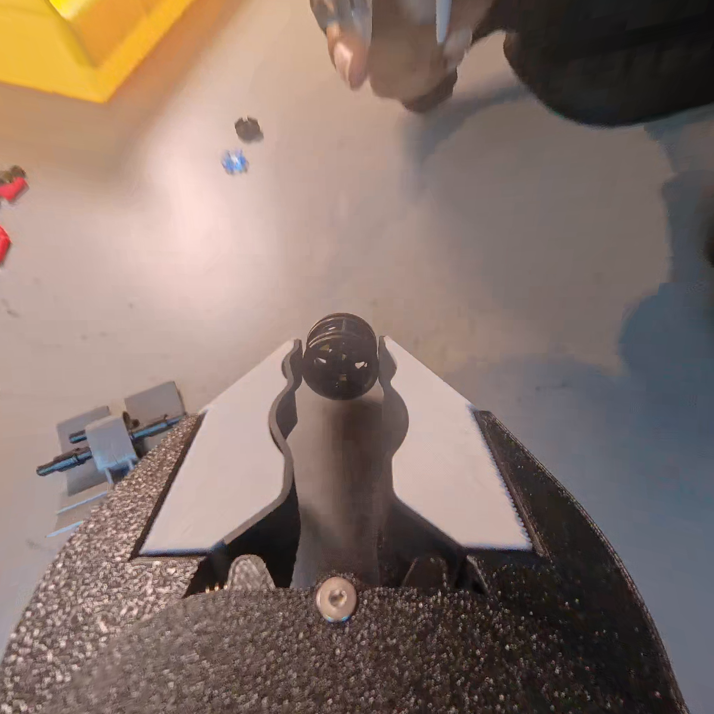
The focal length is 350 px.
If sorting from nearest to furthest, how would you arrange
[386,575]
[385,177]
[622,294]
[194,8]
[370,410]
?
[386,575] → [370,410] → [622,294] → [385,177] → [194,8]

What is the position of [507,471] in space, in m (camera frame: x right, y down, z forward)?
(0.034, 0.026, 0.078)

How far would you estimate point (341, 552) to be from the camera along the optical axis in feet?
0.449

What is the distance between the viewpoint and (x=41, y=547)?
0.137m

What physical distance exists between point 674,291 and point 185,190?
0.281 metres

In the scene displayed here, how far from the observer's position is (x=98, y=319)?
7.19 inches

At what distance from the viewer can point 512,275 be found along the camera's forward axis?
19.2 cm

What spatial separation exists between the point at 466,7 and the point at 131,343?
23.4 cm

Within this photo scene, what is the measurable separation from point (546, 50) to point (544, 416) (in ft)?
0.835

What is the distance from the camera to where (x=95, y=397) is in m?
0.165

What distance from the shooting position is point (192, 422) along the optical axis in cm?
8.9

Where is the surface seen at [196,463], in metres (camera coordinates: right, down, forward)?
(-0.037, 0.025, 0.077)

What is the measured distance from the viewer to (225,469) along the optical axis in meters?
0.075

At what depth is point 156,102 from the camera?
0.837 ft

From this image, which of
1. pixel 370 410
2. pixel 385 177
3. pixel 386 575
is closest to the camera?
pixel 386 575

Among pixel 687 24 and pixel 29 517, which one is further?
pixel 687 24

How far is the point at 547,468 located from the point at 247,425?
0.131 metres

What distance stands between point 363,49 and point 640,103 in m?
0.189

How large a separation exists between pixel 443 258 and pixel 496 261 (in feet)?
0.095

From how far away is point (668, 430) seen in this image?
157 mm

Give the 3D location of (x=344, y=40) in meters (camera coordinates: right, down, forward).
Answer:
(-0.005, -0.129, 0.152)

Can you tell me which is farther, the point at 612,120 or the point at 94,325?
the point at 612,120

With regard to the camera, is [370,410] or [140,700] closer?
[140,700]
